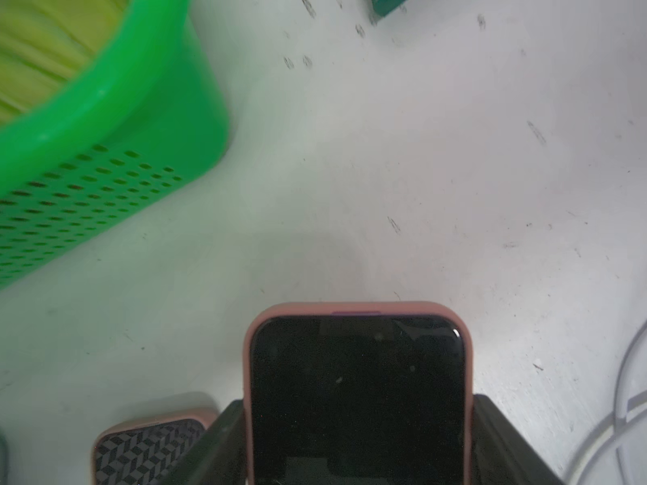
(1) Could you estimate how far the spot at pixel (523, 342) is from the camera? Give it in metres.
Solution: 0.146 m from the camera.
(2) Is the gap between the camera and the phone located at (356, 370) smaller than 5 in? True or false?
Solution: true
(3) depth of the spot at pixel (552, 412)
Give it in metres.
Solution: Depth: 0.140 m.
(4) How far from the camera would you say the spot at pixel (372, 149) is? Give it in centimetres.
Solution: Depth: 17.1 cm.
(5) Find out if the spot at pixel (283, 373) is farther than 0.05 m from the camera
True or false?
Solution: true
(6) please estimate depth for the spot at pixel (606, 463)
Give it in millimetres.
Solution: The camera is 133 mm from the spot at pixel (606, 463).
